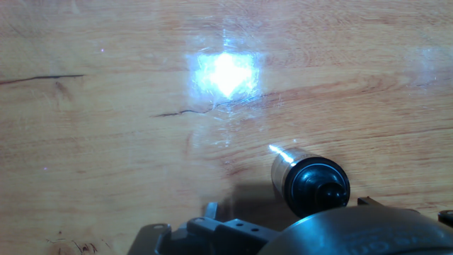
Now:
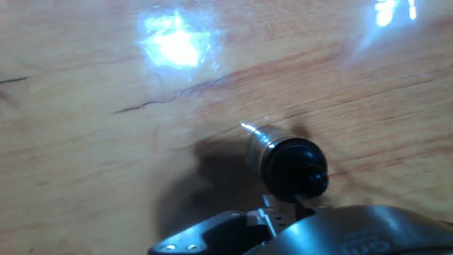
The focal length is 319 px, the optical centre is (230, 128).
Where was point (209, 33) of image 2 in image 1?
[249, 54]
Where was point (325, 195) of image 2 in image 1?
hidden
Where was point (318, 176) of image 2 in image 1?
[337, 194]
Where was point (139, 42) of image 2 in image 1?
[185, 55]
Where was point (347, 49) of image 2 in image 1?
[385, 84]
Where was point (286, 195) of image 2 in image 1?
[303, 212]
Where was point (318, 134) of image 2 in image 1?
[347, 165]
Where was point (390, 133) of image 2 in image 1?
[423, 174]
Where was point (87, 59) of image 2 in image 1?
[138, 65]
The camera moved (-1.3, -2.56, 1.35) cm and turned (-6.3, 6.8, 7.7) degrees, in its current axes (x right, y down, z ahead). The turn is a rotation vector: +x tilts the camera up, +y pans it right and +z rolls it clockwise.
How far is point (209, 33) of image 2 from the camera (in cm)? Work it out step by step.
Match in image 1: (249, 54)
Lens distortion: small
Without the rotation = (249, 54) rotated by (6.3, -6.8, -7.7) degrees = (198, 16)
Disparity in y = 16 - 33 = -17 px
Pixels from centre = 16 - 128 = -112 px
Depth = (focal length * move down - pixels from centre * move ahead) / disparity = (319 * (-2.56) - (-112) * 1.35) / (-17) = (-816.64 - (-151.2)) / (-17) = -665.44 / (-17) = 39.1 cm
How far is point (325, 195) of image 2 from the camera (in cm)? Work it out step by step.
Match in image 1: hidden, so can't triangulate
Depth: about 44.3 cm
